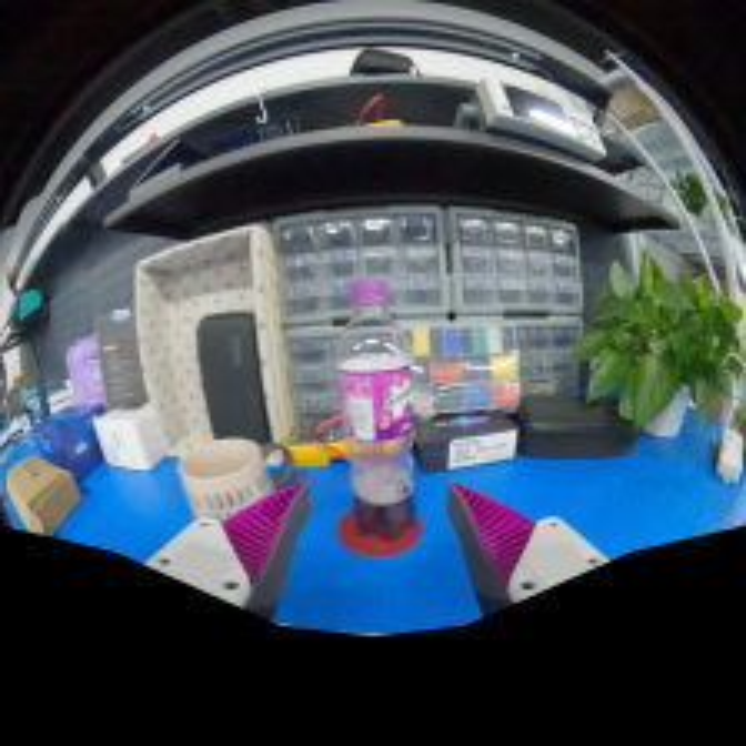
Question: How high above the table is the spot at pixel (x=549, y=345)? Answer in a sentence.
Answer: It's 13.9 cm up.

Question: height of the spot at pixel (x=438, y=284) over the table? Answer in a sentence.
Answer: Its height is 24.8 cm.

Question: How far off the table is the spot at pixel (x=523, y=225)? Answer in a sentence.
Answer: Its height is 35.6 cm.

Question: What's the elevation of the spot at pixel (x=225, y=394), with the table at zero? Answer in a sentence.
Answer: Its height is 11.5 cm.

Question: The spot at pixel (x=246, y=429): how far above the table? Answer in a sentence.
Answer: Its height is 5.8 cm.

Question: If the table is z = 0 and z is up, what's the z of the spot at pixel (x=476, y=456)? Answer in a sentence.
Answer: Its height is 1.8 cm.

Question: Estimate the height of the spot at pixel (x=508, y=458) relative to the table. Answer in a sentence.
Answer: Its height is 0.0 cm.

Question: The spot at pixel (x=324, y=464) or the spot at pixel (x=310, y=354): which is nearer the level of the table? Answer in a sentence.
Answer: The spot at pixel (x=324, y=464) is lower.

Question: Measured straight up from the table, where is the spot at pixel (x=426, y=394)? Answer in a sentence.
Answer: Its height is 8.7 cm.

